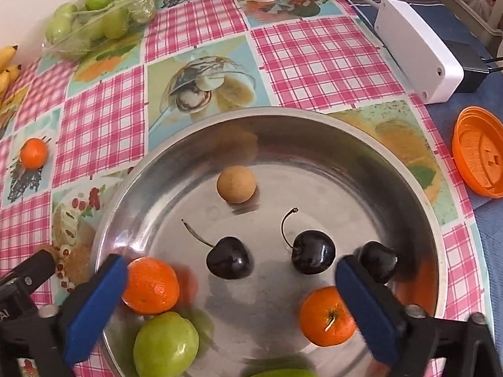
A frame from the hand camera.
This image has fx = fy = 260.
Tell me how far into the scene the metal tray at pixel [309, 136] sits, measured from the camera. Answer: About 0.171 m
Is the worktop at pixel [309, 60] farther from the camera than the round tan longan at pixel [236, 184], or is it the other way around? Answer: The worktop
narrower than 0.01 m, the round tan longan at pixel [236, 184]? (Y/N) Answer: N
